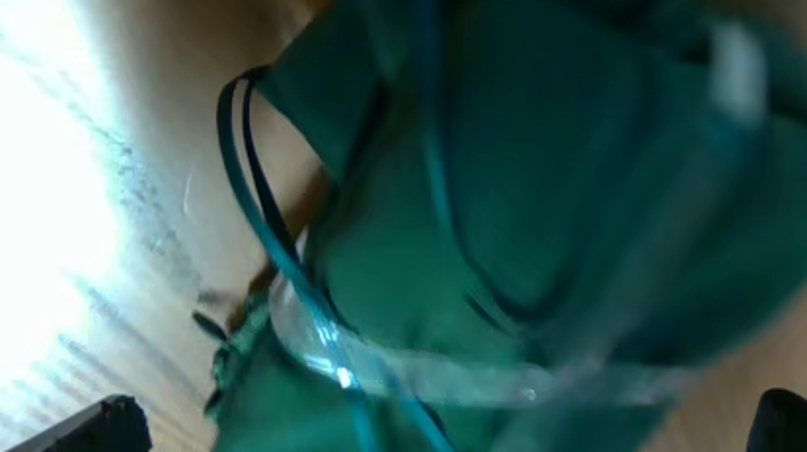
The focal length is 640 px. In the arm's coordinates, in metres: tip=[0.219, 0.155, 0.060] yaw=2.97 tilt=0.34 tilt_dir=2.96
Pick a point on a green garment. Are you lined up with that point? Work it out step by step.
Green garment: pixel (576, 36)
Where the gripper would land: (375, 305)
Offset right in the image: about 0.037 m
Offset up in the image: about 0.050 m
Image right, in the arm's axes = (cos(yaw), sin(yaw)) = (cos(2.97), sin(2.97)) = (-0.985, 0.171)
Image up, in the arm's axes = (-sin(yaw), cos(yaw)) = (-0.171, -0.985)
Move = offset right * image right + offset up * image up = 0.037 * (-0.985, 0.171) + 0.050 * (-0.171, -0.985) = (-0.045, -0.043) m
Target = tip + move = (0.219, 0.155) + (-0.045, -0.043) = (0.174, 0.112) m
Distance to move = sqrt((-0.045)^2 + (-0.043)^2) = 0.062 m
Lined up (within 0.02 m)? 0.062 >= 0.02, so no
